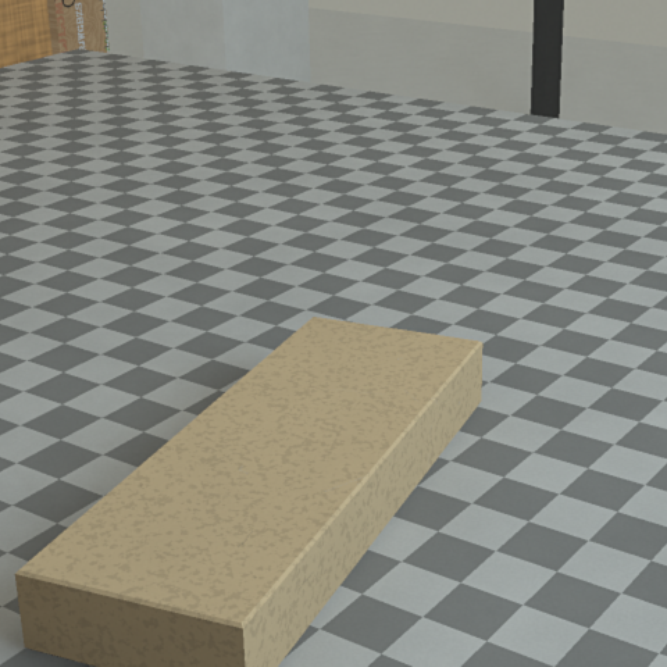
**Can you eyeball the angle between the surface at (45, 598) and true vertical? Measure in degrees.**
0°

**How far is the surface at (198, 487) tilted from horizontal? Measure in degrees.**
0°

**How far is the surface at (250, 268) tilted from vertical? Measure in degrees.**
90°

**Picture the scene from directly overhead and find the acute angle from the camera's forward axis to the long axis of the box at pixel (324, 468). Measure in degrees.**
24°

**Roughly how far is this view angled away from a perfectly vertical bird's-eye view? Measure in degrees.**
67°

